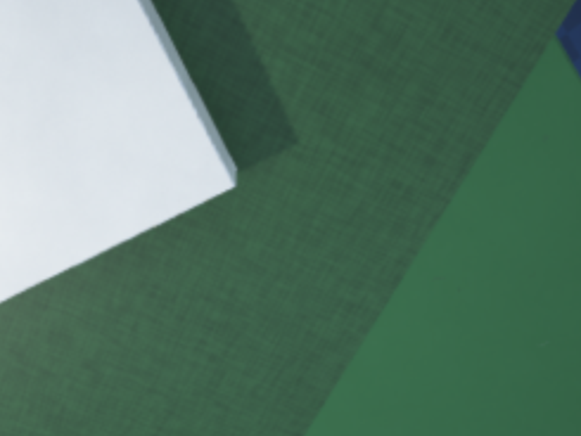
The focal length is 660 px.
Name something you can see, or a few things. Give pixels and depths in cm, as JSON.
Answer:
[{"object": "box", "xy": [17, 88], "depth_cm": 25.6}]

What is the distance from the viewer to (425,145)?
0.31m

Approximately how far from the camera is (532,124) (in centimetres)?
30.8

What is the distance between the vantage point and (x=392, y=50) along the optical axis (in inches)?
11.57

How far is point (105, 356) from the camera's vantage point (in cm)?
32.9

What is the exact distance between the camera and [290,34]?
0.29m

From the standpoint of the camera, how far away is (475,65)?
0.978 ft

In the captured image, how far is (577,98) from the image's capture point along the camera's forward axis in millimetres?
306
